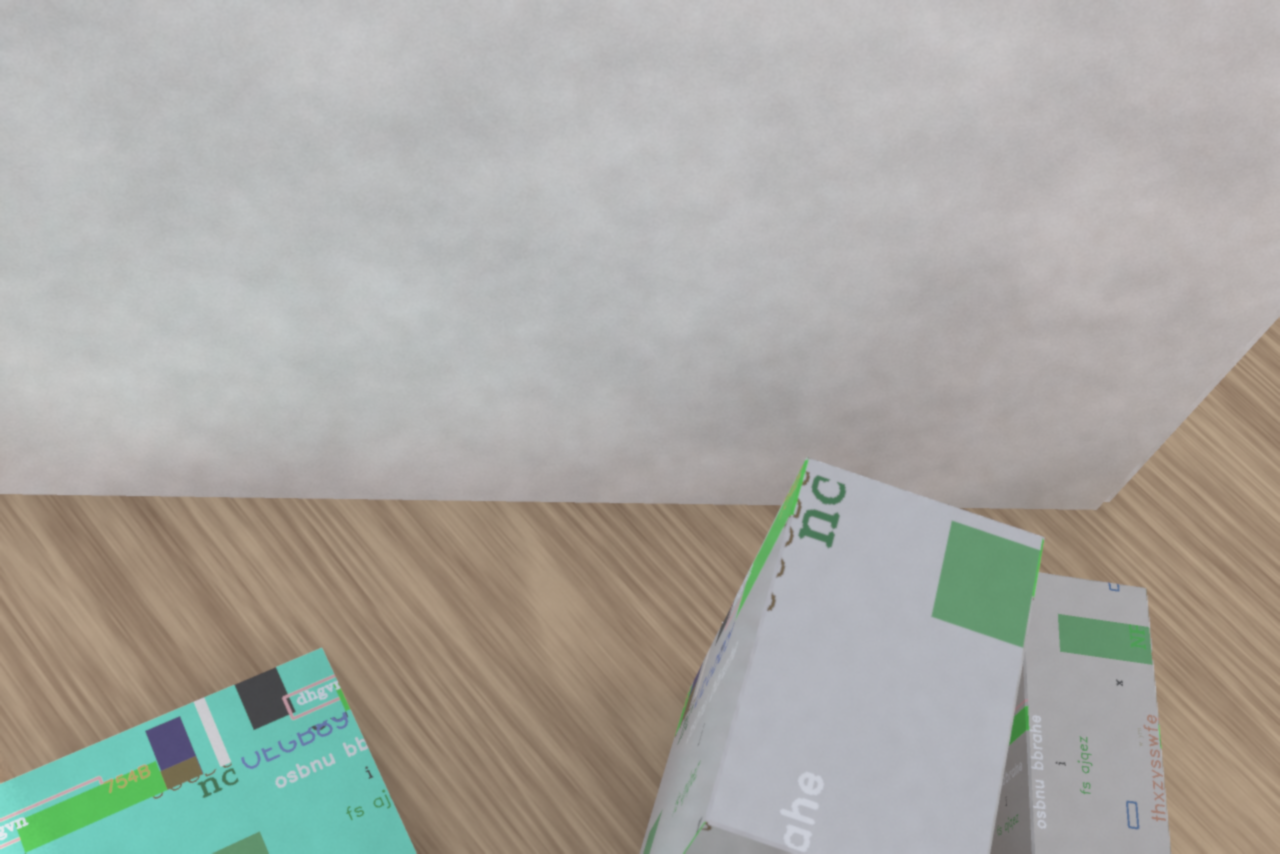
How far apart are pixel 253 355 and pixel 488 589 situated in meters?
0.128

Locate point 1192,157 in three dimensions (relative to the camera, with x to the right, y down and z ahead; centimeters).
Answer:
(14.8, -7.2, 40.0)

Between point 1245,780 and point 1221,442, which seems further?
point 1221,442

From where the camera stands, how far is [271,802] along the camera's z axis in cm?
46.9

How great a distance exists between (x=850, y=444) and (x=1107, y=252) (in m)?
0.126

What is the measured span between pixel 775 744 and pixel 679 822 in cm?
6.1

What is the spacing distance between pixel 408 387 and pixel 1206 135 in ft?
0.813

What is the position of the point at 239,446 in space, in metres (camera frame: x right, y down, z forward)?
(-0.136, 0.007, 0.505)

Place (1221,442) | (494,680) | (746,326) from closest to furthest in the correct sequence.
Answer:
1. (746,326)
2. (494,680)
3. (1221,442)

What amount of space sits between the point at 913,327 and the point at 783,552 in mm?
131

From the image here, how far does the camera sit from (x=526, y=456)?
52.3 centimetres

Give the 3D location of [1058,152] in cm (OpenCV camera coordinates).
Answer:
(11.1, -7.3, 39.4)

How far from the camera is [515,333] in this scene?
45.5cm

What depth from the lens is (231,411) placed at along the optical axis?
485 mm

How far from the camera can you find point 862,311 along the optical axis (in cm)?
45.5

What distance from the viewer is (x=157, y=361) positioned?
457 millimetres

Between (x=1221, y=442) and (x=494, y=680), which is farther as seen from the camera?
(x=1221, y=442)

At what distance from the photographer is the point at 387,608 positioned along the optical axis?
1.721ft

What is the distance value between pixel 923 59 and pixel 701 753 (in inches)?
7.24

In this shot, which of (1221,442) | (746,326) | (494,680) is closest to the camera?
(746,326)

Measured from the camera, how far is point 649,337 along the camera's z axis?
1.513 ft

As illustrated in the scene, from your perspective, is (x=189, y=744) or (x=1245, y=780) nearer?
(x=189, y=744)

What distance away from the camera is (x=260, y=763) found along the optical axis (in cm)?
47.5
